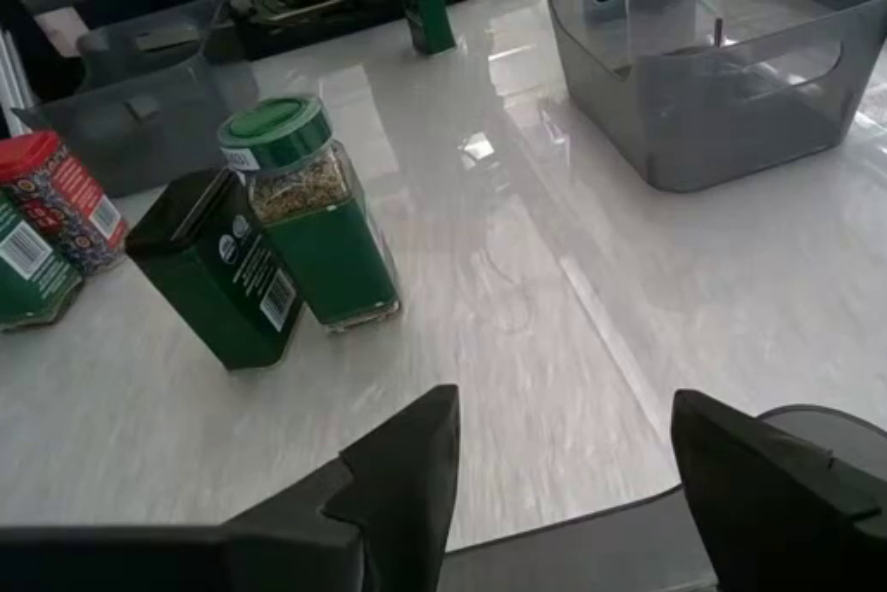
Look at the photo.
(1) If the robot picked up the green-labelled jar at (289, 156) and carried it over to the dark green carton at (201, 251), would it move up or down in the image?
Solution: down
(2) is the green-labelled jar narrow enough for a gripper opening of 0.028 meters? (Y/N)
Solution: N
